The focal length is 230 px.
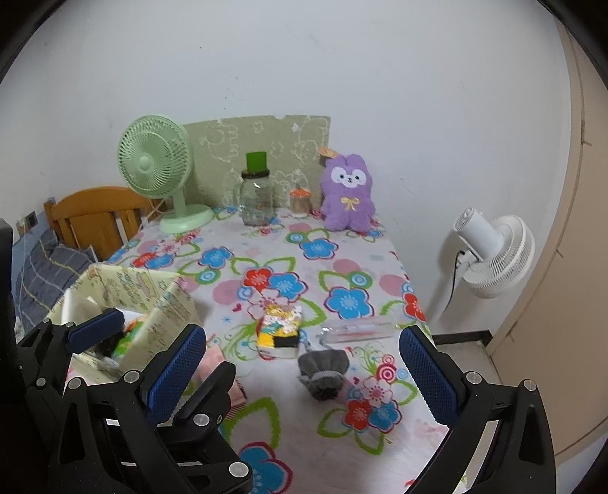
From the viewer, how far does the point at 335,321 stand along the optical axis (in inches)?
12.22

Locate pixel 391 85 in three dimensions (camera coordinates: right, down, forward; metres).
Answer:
(0.250, -0.489, 0.485)

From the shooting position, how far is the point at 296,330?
0.958 feet

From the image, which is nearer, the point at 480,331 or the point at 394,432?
the point at 394,432

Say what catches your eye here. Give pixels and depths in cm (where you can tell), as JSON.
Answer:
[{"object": "pale yellow fabric box", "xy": [152, 304]}, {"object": "purple plush", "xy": [348, 190], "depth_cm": 55.3}, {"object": "yellow cartoon packet", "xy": [281, 327], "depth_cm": 29.8}, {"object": "clear plastic sleeve", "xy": [357, 329]}, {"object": "grey drawstring pouch", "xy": [323, 372], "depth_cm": 22.6}, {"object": "white floor fan", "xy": [490, 251], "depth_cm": 52.2}]

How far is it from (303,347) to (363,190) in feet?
1.388

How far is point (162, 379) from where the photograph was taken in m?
0.066

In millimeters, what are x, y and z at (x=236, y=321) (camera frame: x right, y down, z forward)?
(-98, 91, 331)

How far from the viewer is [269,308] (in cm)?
32.6

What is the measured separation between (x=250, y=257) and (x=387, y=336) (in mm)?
304

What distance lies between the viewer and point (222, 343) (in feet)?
0.971

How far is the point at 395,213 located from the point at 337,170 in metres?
0.258

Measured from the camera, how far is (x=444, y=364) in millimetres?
73

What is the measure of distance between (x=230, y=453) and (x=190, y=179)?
2.546ft

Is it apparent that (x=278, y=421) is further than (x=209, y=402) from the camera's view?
Yes

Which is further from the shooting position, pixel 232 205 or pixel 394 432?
pixel 232 205

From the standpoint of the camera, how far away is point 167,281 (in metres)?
0.266

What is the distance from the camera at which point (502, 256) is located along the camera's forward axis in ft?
1.584
